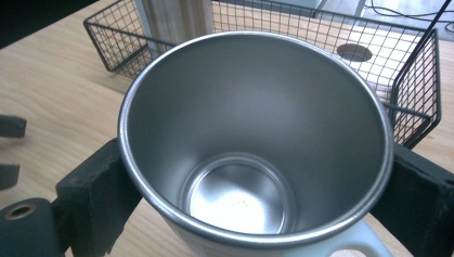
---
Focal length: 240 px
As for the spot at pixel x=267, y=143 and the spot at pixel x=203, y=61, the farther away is the spot at pixel x=267, y=143.
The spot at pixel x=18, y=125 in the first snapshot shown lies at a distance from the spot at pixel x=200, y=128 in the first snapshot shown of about 26.3 centimeters.
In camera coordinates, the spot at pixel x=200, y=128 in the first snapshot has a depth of 11.2 centimeters.
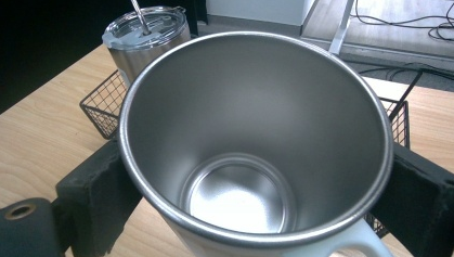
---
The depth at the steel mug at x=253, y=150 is 12.7 centimeters.
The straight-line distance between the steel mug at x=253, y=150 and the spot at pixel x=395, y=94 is 36.7 centimeters.
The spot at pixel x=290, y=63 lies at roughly 9.6 centimeters from the camera.
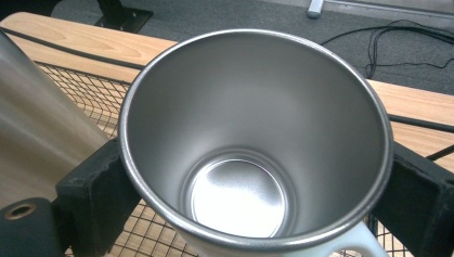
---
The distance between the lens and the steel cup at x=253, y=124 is 11.9 centimeters.
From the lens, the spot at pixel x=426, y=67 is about 113.7 centimeters away.
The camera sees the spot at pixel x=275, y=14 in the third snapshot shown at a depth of 140.7 centimeters.
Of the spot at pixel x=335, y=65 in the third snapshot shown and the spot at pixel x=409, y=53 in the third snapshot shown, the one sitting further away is the spot at pixel x=409, y=53 in the third snapshot shown.
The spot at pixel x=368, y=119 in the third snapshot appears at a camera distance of 7.8 centimeters.
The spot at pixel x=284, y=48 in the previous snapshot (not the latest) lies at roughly 9.4 centimeters from the camera.
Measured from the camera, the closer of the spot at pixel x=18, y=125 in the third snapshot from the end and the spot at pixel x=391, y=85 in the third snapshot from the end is the spot at pixel x=18, y=125 in the third snapshot from the end.
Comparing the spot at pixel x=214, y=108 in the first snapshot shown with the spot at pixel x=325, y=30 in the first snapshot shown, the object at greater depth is the spot at pixel x=325, y=30 in the first snapshot shown.
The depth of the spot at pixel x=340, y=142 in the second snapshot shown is 8.9 centimeters.
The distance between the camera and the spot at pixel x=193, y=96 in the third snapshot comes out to 10.0 centimeters.
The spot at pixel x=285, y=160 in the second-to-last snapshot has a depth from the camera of 11.8 centimeters.
